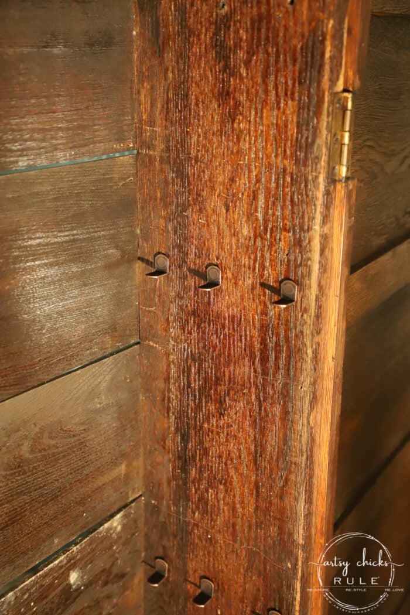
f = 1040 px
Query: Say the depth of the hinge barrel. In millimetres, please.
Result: 723 mm.
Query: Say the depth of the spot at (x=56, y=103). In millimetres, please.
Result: 732 mm.
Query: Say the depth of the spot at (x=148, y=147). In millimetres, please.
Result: 802 mm.
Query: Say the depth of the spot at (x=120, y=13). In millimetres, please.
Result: 765 mm.
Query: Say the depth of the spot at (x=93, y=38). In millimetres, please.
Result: 747 mm.
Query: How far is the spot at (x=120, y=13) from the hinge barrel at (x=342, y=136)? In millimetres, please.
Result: 190 mm.
